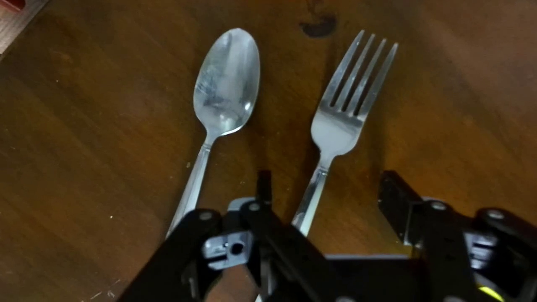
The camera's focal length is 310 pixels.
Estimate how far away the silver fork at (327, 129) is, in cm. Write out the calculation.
Real size ≈ 2.7 cm
Edges: (312, 122), (356, 142)
Apparent size = sqrt((356 - 312)^2 + (142 - 122)^2) = 48 px
Distance = focal length * real size / apparent size = 310 * 2.7 / 48 = 17.4 cm
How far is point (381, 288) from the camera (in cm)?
8.4
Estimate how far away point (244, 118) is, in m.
0.164
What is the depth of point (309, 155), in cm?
17.4
